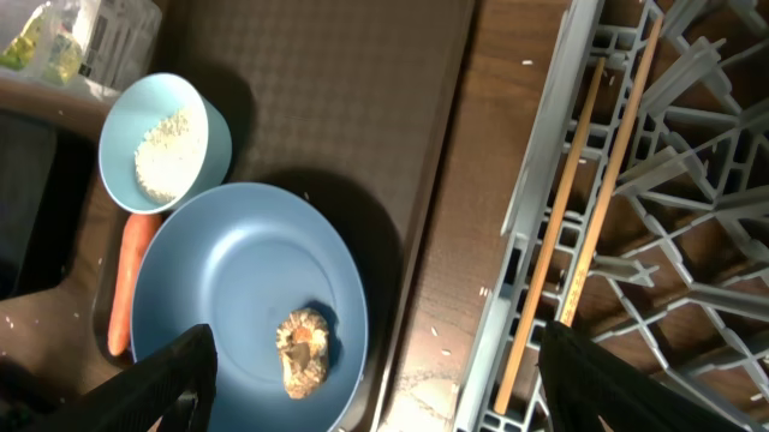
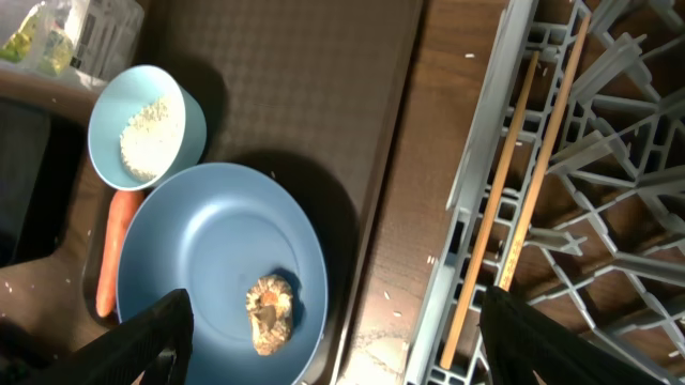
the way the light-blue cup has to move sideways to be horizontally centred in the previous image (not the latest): right.
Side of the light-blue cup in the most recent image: left.
